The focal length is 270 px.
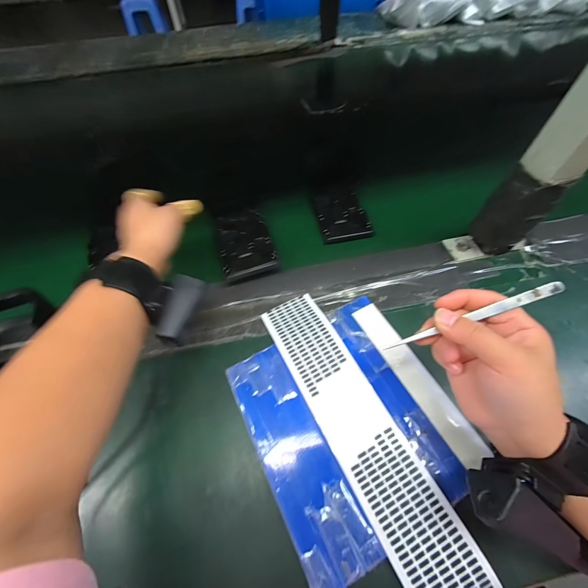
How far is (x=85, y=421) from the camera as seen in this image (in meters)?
0.184

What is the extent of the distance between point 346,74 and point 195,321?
968 millimetres

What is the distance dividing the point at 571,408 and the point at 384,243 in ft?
5.387

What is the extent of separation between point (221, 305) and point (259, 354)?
0.085 m

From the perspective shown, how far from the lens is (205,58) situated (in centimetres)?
79.8

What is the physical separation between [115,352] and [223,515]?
0.559ft

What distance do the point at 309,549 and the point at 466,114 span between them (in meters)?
1.660

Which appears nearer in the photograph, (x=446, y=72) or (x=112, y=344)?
(x=112, y=344)

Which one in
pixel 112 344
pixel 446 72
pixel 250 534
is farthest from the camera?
pixel 446 72

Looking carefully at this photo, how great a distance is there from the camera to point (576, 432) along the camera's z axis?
178 mm

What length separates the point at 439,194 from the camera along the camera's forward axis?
1535 mm

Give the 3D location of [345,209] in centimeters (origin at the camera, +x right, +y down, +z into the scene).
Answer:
(8.5, -13.8, 44.3)

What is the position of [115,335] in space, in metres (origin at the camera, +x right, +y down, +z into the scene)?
(-0.144, 0.034, 0.220)

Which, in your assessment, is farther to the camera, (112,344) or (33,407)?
(112,344)

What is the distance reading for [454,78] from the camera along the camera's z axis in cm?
115.6

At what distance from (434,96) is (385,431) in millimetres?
1532

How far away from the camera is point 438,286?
1.169 ft

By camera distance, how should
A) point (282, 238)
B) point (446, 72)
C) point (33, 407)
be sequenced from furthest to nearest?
point (446, 72), point (282, 238), point (33, 407)

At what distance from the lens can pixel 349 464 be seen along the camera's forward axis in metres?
0.249

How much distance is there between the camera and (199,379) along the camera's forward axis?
30.3cm

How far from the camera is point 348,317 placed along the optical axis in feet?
1.080

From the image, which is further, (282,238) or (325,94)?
(325,94)

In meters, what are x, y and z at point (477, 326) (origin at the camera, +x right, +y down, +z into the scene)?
(0.130, 0.023, 0.193)
